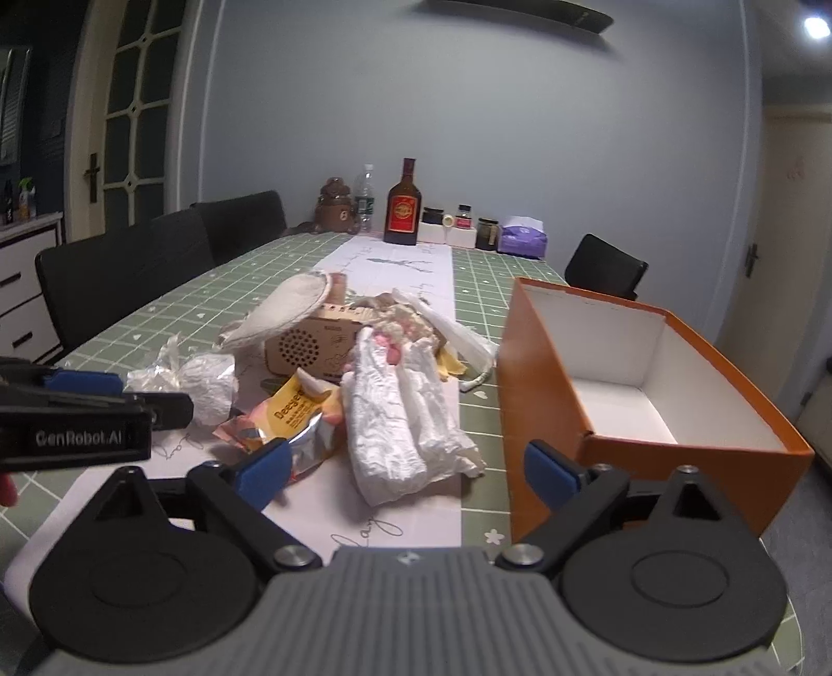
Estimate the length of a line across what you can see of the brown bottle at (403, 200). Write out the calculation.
True size: about 9.3 cm
Edges: (388, 199), (421, 203)
Size in the image = sqrt((421 - 388)^2 + (203 - 199)^2) = 33 px
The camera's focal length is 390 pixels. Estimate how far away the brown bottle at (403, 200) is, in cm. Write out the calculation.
Depth = focal length * true size / size in the image = 390 * 9.3 / 33 = 109.9 cm
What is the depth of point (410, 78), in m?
1.030
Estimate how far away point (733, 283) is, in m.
1.168
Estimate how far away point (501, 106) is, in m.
1.047
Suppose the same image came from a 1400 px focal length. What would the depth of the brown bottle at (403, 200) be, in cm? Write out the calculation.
Depth = focal length * true size / size in the image = 1400 * 9.3 / 33 = 394.5 cm
